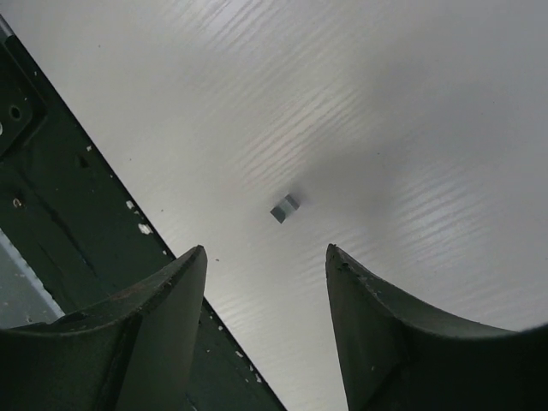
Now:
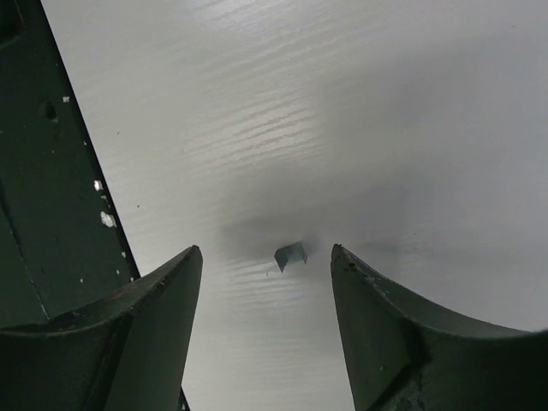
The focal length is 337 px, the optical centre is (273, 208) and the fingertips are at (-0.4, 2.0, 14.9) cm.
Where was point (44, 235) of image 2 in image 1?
[106, 256]
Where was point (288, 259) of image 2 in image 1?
[286, 214]
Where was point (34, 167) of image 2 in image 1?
[84, 207]
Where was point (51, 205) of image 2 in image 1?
[104, 231]
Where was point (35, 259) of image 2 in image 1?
[107, 278]
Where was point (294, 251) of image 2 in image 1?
[287, 204]
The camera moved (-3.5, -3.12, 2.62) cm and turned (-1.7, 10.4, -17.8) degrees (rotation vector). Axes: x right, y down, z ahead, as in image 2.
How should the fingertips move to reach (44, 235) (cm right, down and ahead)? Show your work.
In image 1: (106, 256)
Lens distortion: small
Corrected for the turn = (106, 256) rotated by (1.7, -10.4, 17.8) degrees = (16, 181)
Shift in y = 181 − 235 = -54 px
Pixels from centre = 181 − 208 = -27 px
Depth = (focal length × move down − pixels from centre × move ahead) / shift = (337 × (-3.12) − (-27) × 2.62) / (-54) = (-1051.44 − (-70.74)) / (-54) = -980.7 / (-54) = 18.2 cm
Right of the camera ≈ -12.6 cm
Down from the camera ≈ 1.5 cm
Offset = (right, down, depth) − fingertips = (-12.6, 1.5, 18.2) − (-0.4, 2.0, 14.9) = (-12.2, -0.5, 3.3) cm
Between the fingers? no
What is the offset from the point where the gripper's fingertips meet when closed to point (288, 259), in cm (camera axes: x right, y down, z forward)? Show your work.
In image 1: (286, 214)
Lens distortion: small
Corrected for the turn = (286, 214) rotated by (1.7, -10.4, 17.8) degrees = (225, 198)
Shift in x = 225 − 288 = -63 px
Pixels from centre = 225 − 273 = -48 px
Depth = (focal length × move right − pixels from centre × move ahead) / shift = (337 × (-3.5) − (-48) × 2.62) / (-63) = (-1179.5 − (-125.76)) / (-63) = -1053.74 / (-63) = 16.7 cm
Right of the camera = (x − centre x) × depth / focal length = (288 − 273) × 16.7 / 337 = 0.7 cm
Down from the camera = (y − centre y) × depth / focal length = (259 − 208) × 16.7 / 337 = 2.5 cm
Offset = (right, down, depth) − fingertips = (0.7, 2.5, 16.7) − (-0.4, 2.0, 14.9) = (1.1, 0.5, 1.8) cm
Between the fingers? maybe
